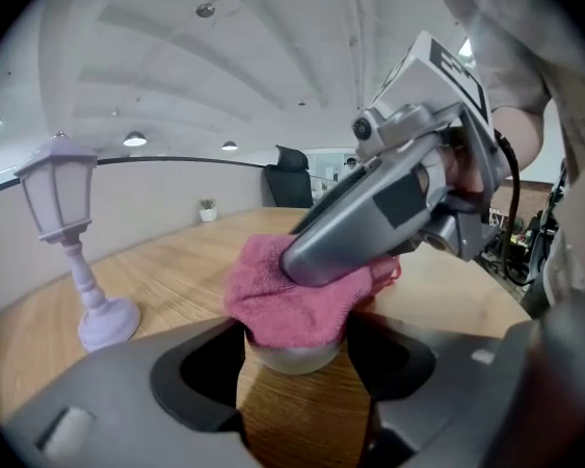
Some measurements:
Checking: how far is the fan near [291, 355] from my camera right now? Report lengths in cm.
7.1 cm
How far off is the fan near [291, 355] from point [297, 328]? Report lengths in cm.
1.7 cm
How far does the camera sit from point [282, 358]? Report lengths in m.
0.072 m
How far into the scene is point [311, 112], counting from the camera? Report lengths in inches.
169.9 in
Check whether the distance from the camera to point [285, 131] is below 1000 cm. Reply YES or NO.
YES
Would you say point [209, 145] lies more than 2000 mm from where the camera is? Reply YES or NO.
YES
